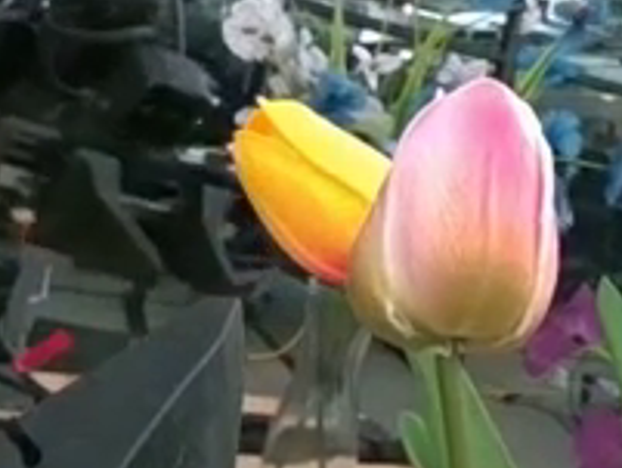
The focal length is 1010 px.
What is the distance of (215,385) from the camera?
0.302ft

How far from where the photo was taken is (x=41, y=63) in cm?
62.7

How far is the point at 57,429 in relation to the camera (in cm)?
7.7

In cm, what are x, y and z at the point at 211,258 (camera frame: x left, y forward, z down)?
(5.4, 57.7, 1.3)

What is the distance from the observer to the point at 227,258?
0.58 meters

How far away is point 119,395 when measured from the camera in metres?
0.08

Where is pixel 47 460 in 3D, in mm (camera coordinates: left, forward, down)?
(18, 72, 15)

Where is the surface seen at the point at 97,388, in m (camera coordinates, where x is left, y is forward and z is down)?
(0.017, 0.084, 0.012)

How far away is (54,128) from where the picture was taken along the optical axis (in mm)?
595

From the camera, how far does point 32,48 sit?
2.112ft

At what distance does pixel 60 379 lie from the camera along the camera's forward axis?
847 mm

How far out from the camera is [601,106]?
4.93 m
